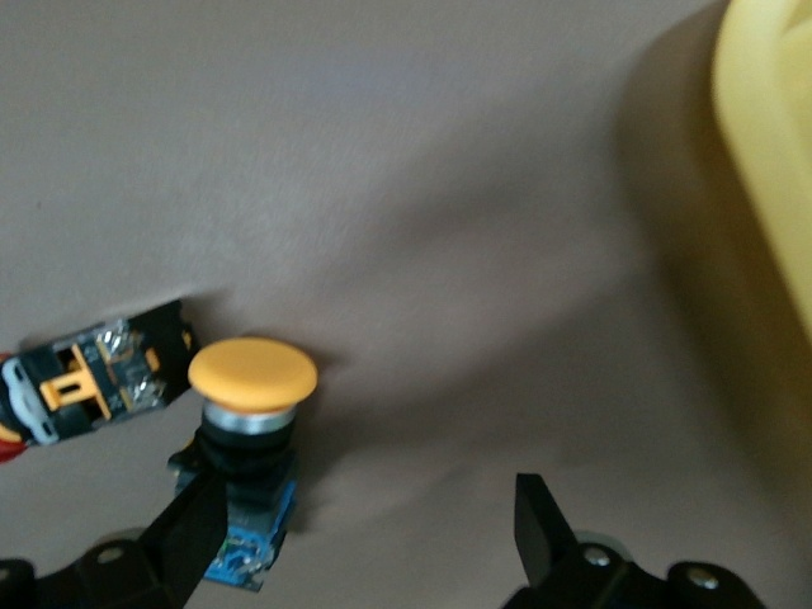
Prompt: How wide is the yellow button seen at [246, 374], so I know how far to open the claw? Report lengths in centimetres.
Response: Just about 3.8 cm.

